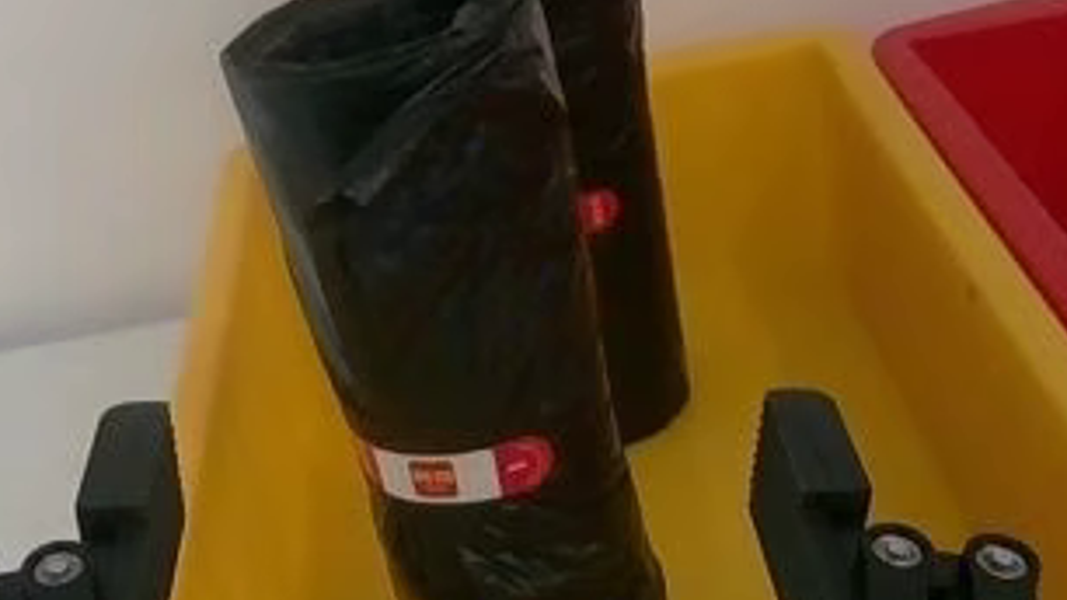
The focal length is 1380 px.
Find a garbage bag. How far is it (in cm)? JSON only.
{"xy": [402, 113], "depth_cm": 18.4}
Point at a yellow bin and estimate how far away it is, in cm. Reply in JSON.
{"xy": [842, 270], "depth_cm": 38.0}
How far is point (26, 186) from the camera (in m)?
0.43
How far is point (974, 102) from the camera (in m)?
0.38
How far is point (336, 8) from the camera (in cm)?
20.7
